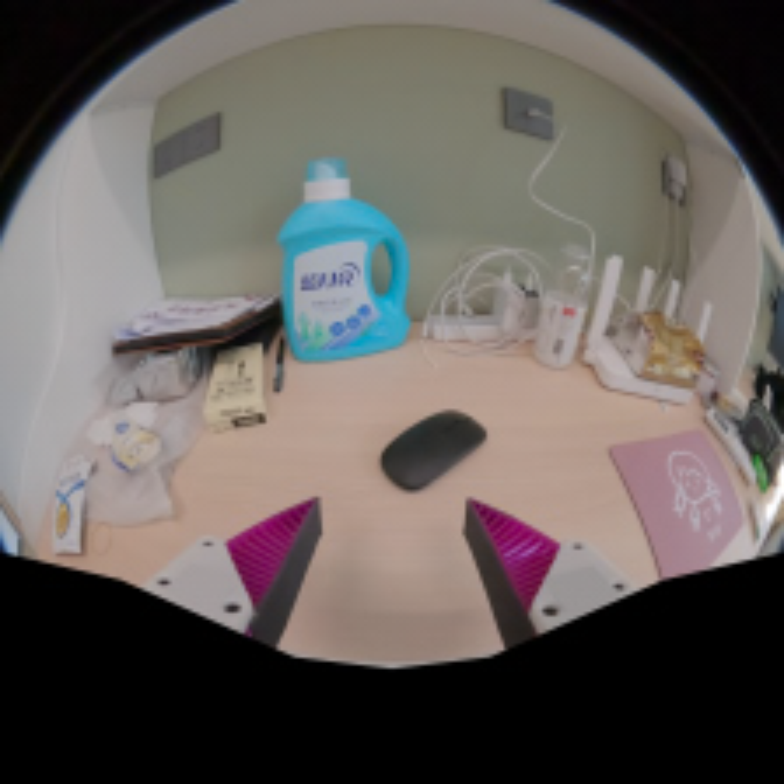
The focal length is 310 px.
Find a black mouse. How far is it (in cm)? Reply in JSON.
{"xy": [435, 446], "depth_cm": 27.3}
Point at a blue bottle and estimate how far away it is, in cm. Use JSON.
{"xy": [334, 309], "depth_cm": 38.4}
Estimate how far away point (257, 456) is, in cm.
28.9
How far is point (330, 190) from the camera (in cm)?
30.4
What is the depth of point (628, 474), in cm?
25.1
